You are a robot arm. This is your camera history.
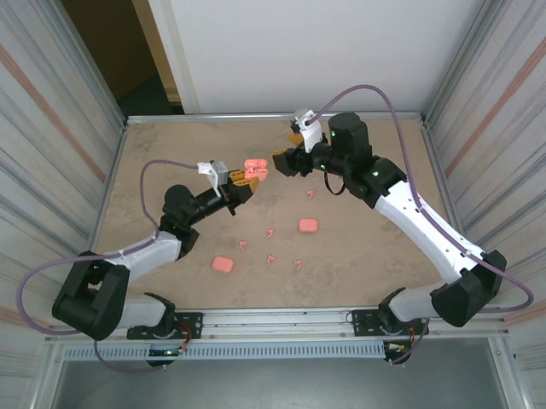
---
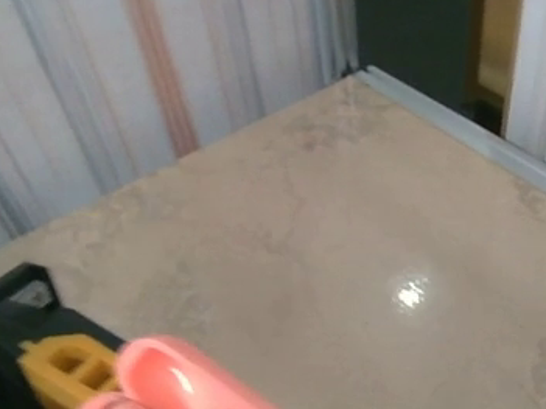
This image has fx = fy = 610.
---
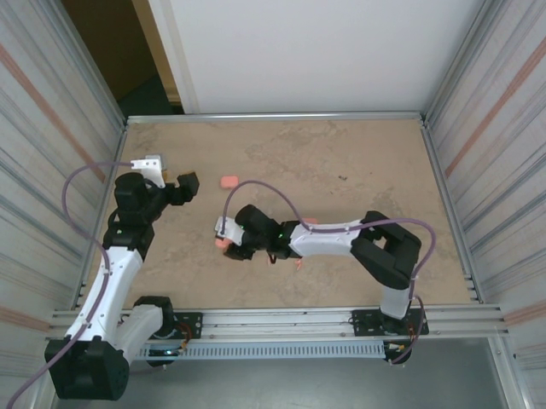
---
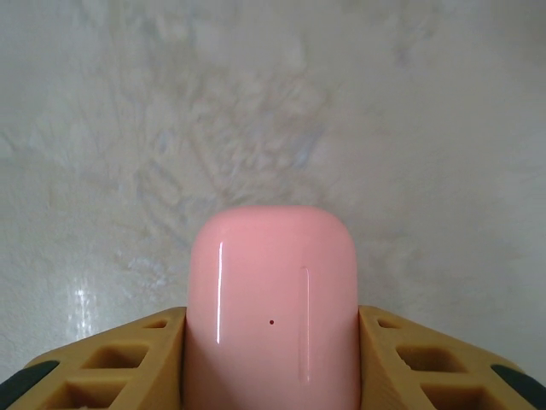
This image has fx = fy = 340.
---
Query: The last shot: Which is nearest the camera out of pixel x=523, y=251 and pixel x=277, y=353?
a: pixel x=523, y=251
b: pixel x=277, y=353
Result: b
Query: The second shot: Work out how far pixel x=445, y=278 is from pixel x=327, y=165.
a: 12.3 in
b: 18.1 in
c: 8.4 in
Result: c
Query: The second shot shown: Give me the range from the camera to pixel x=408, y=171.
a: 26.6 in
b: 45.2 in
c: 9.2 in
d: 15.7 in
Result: a
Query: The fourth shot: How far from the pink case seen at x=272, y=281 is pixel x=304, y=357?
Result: 0.7 in
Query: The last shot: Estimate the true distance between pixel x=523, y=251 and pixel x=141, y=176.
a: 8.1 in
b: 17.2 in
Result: a
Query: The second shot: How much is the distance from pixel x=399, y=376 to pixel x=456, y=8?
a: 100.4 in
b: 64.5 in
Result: a
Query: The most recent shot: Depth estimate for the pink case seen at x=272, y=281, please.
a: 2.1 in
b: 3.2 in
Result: b
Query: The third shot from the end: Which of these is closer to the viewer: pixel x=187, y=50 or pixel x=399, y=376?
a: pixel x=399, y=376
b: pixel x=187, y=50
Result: a
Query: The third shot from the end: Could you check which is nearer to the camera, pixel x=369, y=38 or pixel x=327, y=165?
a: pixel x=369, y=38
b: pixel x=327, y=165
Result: b
